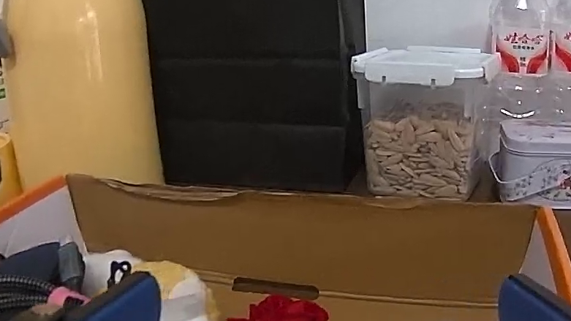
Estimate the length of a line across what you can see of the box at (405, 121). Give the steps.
True size ≈ 10.3 cm
Edges: (363, 120), (480, 124)
Size in the image = √((480 − 363)² + (124 − 120)²) = 117 px
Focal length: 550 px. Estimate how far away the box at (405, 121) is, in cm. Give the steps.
Depth = focal length × true size / size in the image = 550 × 10.3 / 117 = 48.4 cm
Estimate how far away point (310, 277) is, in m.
0.339
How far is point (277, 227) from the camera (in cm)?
33.3
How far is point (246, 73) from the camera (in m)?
0.509
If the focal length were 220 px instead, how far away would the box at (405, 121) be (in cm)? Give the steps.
Depth = focal length × true size / size in the image = 220 × 10.3 / 117 = 19.4 cm
